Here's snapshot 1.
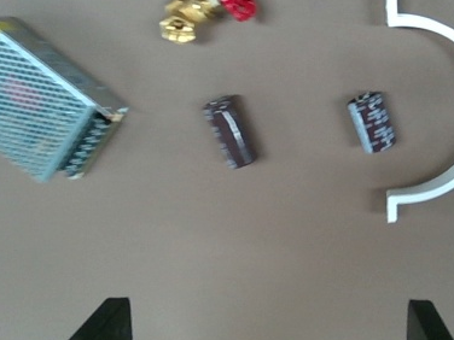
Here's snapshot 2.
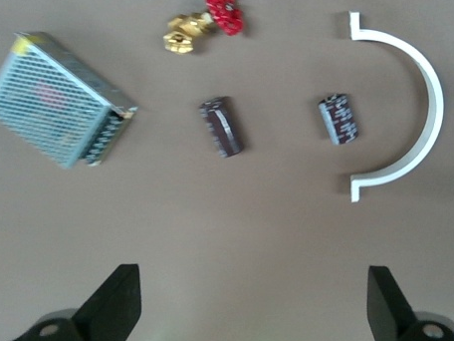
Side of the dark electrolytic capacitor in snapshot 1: right.
